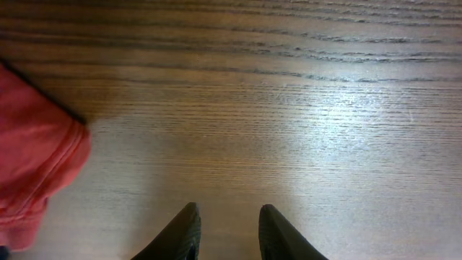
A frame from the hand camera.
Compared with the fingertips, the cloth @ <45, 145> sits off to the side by 4.2 in to the left.
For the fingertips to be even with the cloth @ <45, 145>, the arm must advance 1.8 in.
